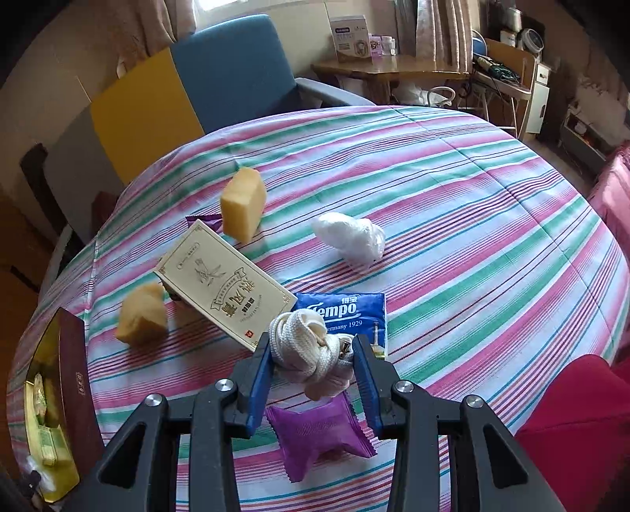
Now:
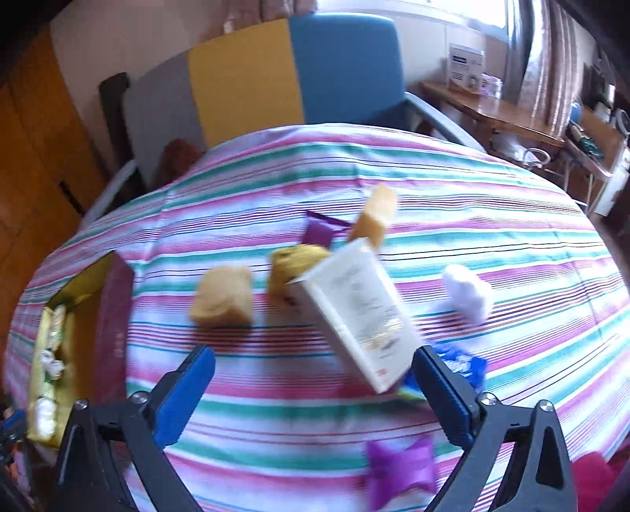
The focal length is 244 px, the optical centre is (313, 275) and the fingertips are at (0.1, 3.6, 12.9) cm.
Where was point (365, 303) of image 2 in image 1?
[208, 274]
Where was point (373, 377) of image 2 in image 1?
[242, 341]
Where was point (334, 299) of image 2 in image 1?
[180, 279]
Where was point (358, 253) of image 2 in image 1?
[196, 233]
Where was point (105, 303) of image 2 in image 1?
[62, 355]
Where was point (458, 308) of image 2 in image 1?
[343, 255]
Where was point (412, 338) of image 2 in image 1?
[274, 294]
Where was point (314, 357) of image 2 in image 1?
[218, 342]
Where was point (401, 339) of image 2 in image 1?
[260, 298]
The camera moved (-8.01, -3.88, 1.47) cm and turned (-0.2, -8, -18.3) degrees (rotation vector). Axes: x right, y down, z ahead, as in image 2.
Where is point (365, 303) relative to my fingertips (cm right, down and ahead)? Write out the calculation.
Match in image 1: (208, 274)
Lens distortion: small
Without the rotation = (208, 274) rotated by (0.2, 8, 18.3) degrees = (251, 247)
Parallax in x = 251 − 365 = -114 px
Pixels from centre = 251 − 313 = -62 px
Depth = (focal length × move right − pixels from centre × move ahead) / parallax = (244 × (-8.01) − (-62) × 1.47) / (-114) = (-1954.44 − (-91.14)) / (-114) = -1863.3 / (-114) = 16.3 cm
Right of the camera = (x − centre x) × depth / focal length = (365 − 313) × 16.3 / 244 = 3.5 cm
Down from the camera = (y − centre y) × depth / focal length = (303 − 275) × 16.3 / 244 = 1.9 cm
From the fingertips = (right, down, depth) − fingertips = (3.5, 1.9, 16.3) − (0.1, 3.6, 12.9) = (3.4, -1.7, 3.4) cm
Would closing now pinch that exact spot? no
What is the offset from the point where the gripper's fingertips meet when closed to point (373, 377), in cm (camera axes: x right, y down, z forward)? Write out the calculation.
Match in image 1: (242, 341)
Lens distortion: too large to triangulate
Depth ≈ 15.3 cm
Right of the camera ≈ 4.1 cm
Down from the camera ≈ 7.0 cm
From the fingertips = (right, down, depth) − fingertips = (4.1, 7.0, 15.3) − (0.1, 3.6, 12.9) = (4.0, 3.4, 2.4) cm
Would closing now pinch that exact spot? no
